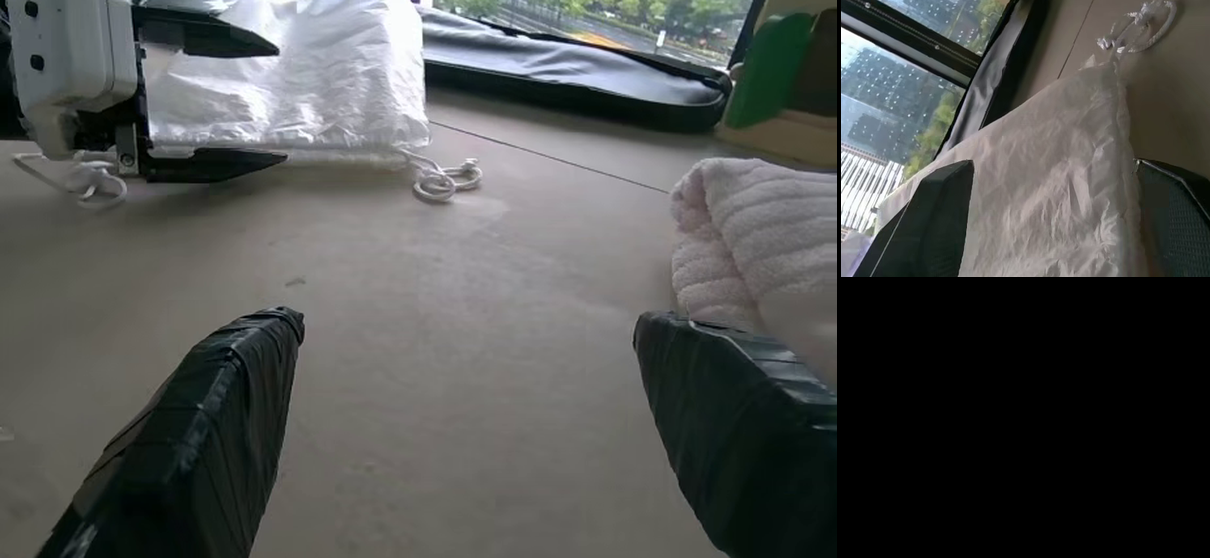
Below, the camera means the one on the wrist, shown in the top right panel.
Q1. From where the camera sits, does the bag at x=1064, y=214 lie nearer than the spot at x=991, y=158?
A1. yep

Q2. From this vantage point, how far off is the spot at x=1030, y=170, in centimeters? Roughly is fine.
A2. Maybe 15 centimeters.

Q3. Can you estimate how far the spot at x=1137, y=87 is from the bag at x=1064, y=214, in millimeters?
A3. Estimated: 73 millimeters.

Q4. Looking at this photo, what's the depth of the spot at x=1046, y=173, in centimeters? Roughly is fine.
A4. Its depth is about 15 centimeters.

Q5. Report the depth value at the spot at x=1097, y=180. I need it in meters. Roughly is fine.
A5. Roughly 0.12 meters.

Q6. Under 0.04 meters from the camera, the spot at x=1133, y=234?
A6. nope

